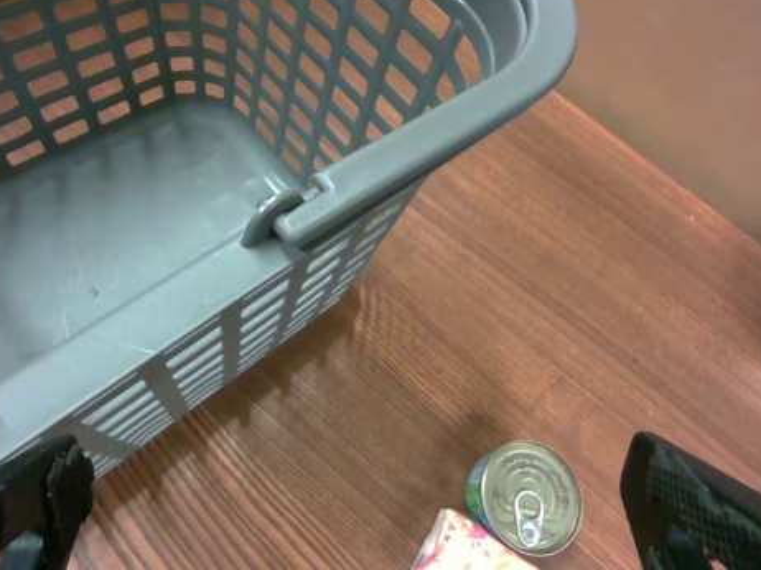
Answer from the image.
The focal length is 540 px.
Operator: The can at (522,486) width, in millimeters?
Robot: 78 mm
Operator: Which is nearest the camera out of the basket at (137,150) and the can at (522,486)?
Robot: the can
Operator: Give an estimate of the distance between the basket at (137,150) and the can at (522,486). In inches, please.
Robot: 15.4 in
